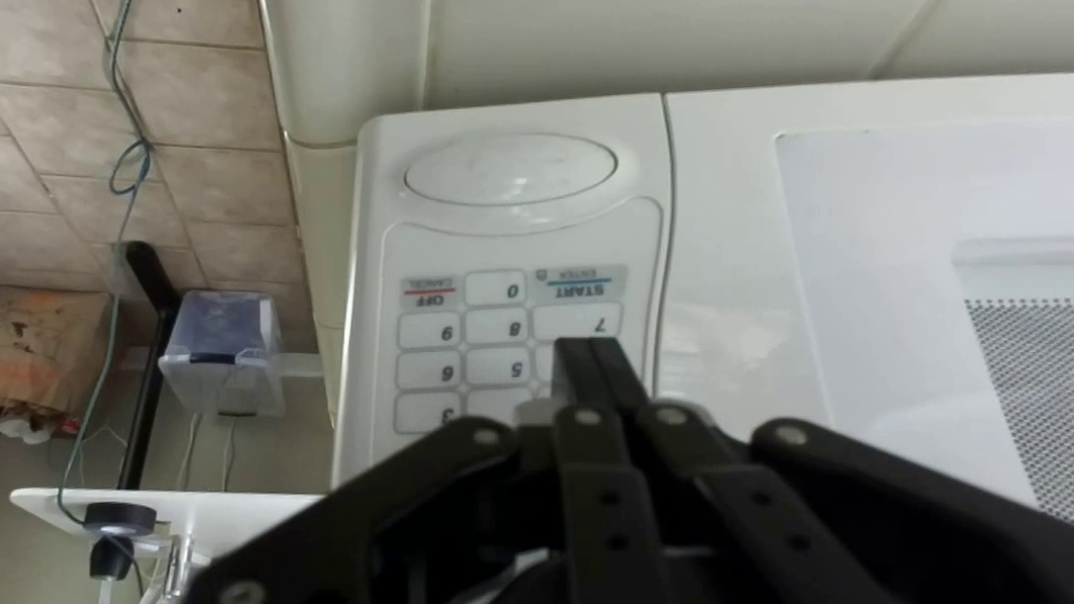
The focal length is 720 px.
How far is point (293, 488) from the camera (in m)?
2.480
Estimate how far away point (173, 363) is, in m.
2.150
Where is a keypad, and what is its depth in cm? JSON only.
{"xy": [484, 320], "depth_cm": 19.9}
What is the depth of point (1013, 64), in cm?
24.6
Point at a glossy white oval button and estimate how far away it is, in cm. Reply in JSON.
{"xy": [507, 169], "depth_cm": 21.9}
